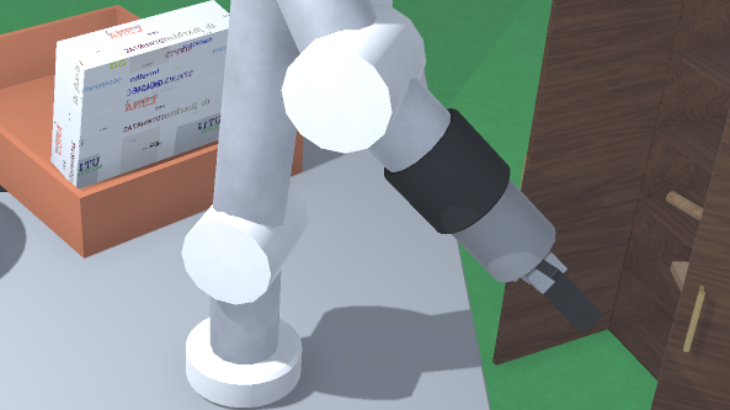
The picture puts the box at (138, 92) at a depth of 130 cm.
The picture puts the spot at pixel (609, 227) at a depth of 246 cm.
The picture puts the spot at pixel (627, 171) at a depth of 240 cm.
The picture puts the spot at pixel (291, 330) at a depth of 110 cm.
